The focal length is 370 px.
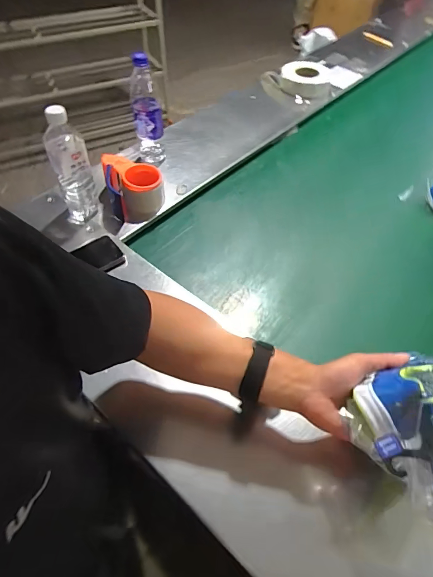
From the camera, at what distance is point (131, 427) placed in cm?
59.5

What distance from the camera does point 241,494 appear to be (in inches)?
18.10

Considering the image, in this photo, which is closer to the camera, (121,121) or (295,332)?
(295,332)

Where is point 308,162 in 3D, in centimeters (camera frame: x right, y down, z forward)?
(24.3, -33.1, 96.5)

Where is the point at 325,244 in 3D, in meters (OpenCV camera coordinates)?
(0.243, -0.098, 0.821)

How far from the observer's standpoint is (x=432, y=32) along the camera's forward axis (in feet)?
4.929

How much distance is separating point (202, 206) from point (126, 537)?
63.0cm

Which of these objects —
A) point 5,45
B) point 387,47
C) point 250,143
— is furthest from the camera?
point 5,45

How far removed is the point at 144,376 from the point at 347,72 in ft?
4.047

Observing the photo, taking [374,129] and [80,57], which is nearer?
[374,129]

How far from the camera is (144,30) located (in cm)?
176.0

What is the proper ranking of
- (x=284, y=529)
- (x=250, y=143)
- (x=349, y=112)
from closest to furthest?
(x=284, y=529) < (x=250, y=143) < (x=349, y=112)

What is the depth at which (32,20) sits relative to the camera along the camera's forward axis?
1562 mm

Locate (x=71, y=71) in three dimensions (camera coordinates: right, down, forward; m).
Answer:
(-0.733, -1.100, 1.858)

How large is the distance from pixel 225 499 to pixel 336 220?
0.648m

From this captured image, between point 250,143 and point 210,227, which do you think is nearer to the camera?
point 210,227

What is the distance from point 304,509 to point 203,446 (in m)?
0.191

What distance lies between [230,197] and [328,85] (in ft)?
1.966

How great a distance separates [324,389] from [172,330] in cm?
19.5

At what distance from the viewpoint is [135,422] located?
0.599 meters

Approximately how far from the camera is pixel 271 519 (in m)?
0.444

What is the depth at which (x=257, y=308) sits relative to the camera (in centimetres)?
67.6

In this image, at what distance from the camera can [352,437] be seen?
15.89 inches
